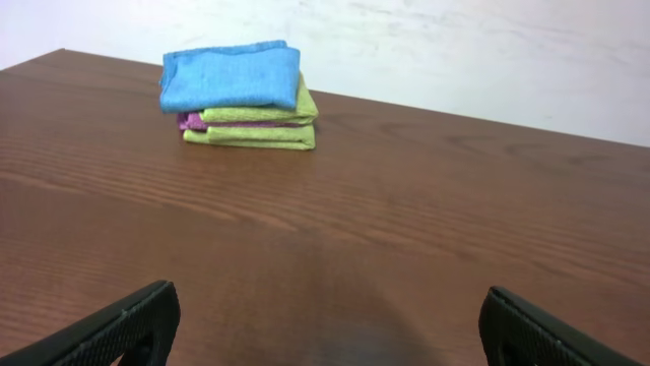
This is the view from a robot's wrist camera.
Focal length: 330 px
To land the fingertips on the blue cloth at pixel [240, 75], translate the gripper 0.108 m left, 0.013 m up and 0.354 m forward.
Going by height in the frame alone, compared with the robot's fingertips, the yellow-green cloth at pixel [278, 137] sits higher.
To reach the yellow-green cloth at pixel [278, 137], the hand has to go left.
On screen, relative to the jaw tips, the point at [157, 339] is lower.
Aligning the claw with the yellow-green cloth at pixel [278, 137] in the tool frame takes 0.063 m left and 0.063 m down.
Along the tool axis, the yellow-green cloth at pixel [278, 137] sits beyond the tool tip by 0.341 m.
